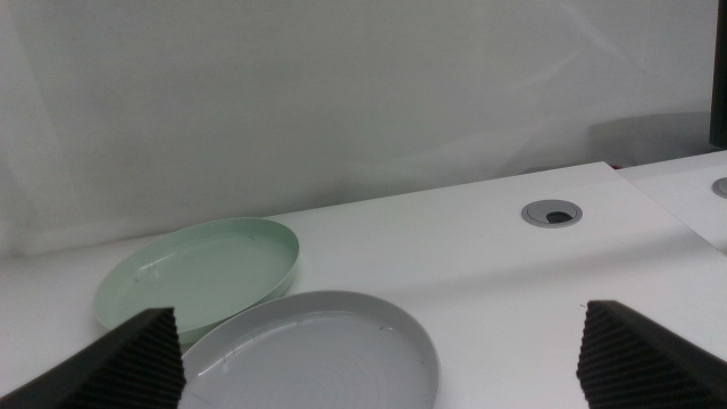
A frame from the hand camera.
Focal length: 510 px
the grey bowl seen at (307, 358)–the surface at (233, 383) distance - 5.3 cm
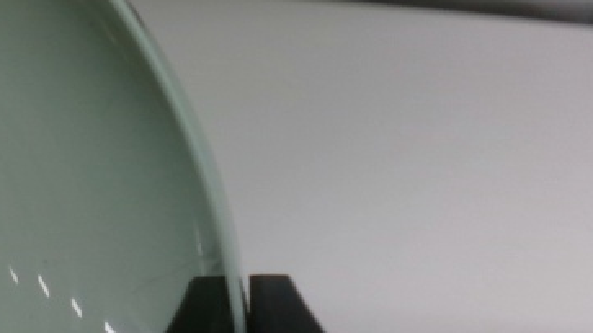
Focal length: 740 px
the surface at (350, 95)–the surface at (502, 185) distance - 10.5 cm
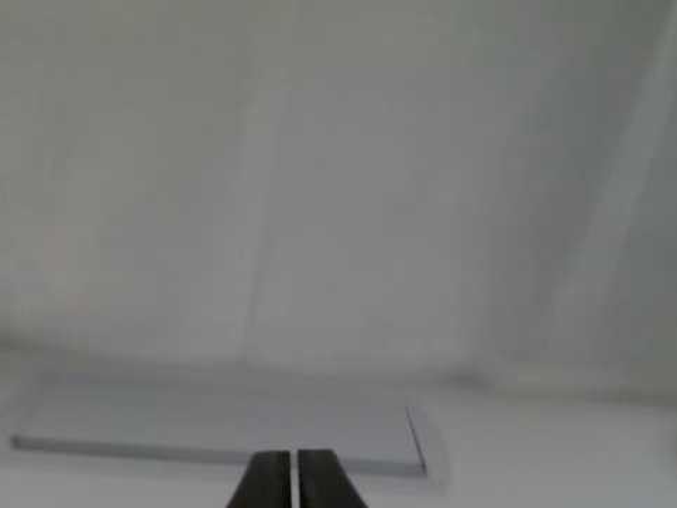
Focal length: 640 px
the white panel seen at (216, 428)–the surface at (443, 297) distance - 23.6 cm
